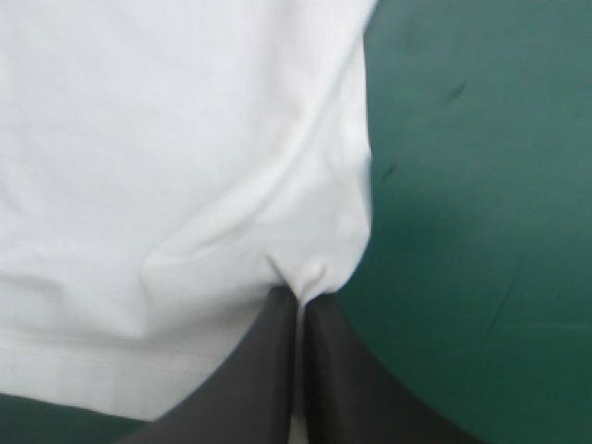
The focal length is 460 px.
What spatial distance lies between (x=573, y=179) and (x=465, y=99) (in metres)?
0.048

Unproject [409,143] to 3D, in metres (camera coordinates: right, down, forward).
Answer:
(0.041, -0.020, 0.164)

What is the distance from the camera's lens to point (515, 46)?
15.3cm

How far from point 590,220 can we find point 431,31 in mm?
89

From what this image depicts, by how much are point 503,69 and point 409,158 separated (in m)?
0.042

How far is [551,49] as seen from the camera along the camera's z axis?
15.2 cm

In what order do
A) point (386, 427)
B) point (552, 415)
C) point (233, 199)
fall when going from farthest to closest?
point (552, 415)
point (233, 199)
point (386, 427)

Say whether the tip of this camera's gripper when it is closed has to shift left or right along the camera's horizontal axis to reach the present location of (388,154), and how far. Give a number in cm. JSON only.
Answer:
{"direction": "right", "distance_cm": 3.2}

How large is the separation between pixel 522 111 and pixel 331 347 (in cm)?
11.6

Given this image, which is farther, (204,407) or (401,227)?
(401,227)

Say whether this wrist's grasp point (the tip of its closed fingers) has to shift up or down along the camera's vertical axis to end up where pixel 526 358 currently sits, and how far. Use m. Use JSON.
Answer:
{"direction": "down", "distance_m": 0.029}

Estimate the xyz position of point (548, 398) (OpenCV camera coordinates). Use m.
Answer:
(0.098, 0.077, 0.179)

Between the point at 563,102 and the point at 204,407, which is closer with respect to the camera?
the point at 204,407

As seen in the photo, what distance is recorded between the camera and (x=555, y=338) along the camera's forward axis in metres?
0.176

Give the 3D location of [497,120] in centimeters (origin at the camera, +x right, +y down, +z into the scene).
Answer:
(7.0, -2.8, 16.0)

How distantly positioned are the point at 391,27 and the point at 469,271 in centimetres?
9.4

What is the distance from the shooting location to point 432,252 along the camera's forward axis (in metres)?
0.173

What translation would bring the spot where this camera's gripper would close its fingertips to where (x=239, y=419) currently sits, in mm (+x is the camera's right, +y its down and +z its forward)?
(-9, -1, -58)

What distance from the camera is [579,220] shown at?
166mm

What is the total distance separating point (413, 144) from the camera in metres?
0.164

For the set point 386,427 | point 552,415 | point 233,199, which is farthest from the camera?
point 552,415

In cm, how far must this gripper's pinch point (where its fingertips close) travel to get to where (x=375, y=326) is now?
6.9

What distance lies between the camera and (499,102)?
15.8 cm

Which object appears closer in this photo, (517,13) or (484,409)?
(517,13)

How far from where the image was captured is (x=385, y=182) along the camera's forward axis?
0.168 meters

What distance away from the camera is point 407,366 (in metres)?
0.184
